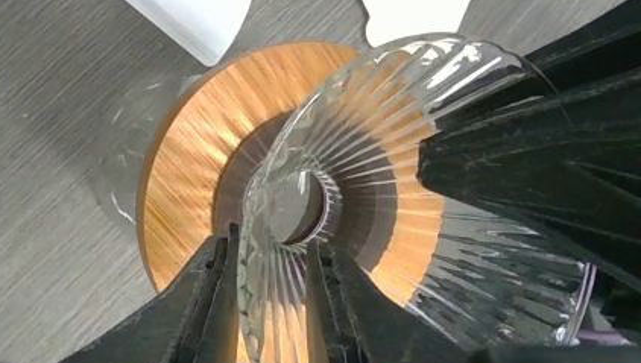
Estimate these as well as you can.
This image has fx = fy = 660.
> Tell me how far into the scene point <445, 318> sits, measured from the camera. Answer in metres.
0.205 m
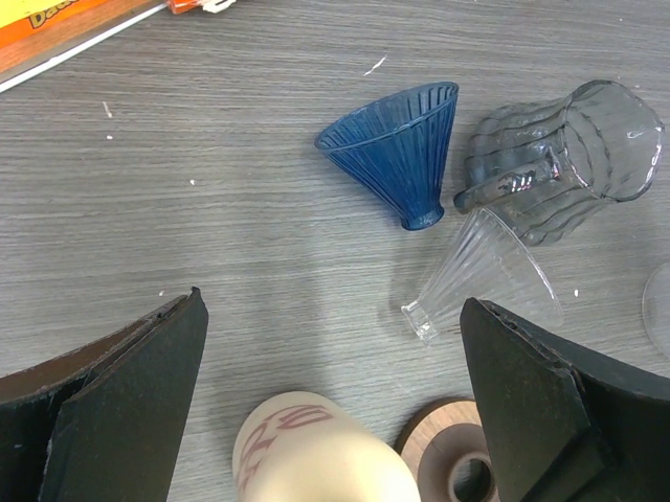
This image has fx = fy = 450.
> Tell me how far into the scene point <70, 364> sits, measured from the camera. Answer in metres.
0.090 m
